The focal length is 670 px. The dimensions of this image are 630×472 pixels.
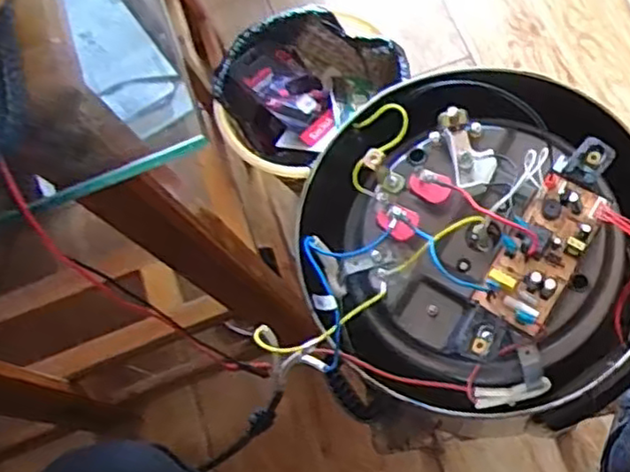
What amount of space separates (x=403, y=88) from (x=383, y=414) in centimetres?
28.5

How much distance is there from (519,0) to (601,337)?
892mm

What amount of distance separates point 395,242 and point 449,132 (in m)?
0.093

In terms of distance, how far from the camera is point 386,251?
494mm

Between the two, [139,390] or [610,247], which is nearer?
[610,247]

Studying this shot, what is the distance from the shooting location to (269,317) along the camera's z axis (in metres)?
0.868

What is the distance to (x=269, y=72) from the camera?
99.6 cm

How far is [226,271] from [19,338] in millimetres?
380

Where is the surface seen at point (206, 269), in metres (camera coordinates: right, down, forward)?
(-0.105, 0.035, 0.741)

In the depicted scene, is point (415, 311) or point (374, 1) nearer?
point (415, 311)

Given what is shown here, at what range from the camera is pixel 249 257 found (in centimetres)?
77.4

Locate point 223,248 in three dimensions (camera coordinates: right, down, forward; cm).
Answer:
(-8.5, 1.4, 71.2)

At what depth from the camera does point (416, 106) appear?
525 millimetres

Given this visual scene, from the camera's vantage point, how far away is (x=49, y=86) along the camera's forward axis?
455mm

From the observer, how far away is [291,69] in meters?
1.007

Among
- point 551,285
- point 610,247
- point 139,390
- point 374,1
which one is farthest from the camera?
point 374,1

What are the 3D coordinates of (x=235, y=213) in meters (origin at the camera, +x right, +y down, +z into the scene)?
(-0.098, -0.030, 0.966)

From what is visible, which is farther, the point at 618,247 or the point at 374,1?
the point at 374,1

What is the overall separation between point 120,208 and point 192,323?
0.360m

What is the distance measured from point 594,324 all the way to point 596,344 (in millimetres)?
29

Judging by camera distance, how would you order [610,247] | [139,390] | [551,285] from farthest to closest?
[139,390], [610,247], [551,285]

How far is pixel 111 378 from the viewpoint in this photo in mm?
976

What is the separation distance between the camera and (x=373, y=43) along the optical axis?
3.086 ft
